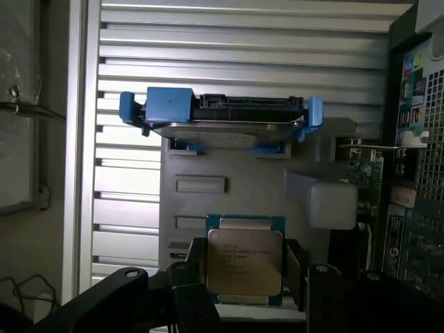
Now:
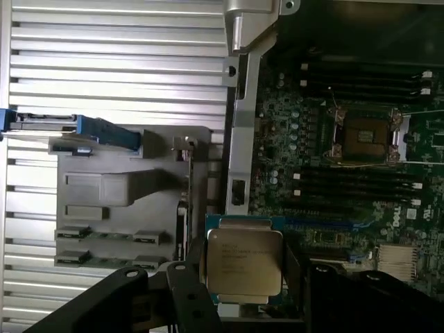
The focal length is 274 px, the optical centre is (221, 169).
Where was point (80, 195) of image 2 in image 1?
[193, 204]
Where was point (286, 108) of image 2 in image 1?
out of view
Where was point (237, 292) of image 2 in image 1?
moved
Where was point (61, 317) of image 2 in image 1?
on the gripper
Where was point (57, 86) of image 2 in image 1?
[159, 67]
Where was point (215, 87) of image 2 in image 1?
[363, 70]
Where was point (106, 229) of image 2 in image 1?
hidden
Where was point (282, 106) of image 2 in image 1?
out of view
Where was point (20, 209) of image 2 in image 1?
[111, 221]
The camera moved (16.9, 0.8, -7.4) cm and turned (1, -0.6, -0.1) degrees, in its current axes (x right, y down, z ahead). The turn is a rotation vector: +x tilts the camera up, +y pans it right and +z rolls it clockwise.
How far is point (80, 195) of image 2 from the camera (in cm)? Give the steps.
Same point in image 1: (193, 204)
Lens distortion: small
With the camera's turn undone = (193, 204) rotated by (-1, 0.6, 0.1) degrees = (196, 209)
Parallax in x = 196 - 80 = 116 px
Pixels from centre = 196 - 221 = -25 px
Depth = (focal length * move right - pixels from centre * move ahead) / parallax = (274 * 16.9 - (-25) * (-7.4)) / 116 = (4630.6 - 185) / 116 = 4445.6 / 116 = 38.3 cm
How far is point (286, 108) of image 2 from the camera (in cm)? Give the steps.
Same point in image 1: out of view, so can't triangulate
Estimated depth ≈ 35.5 cm
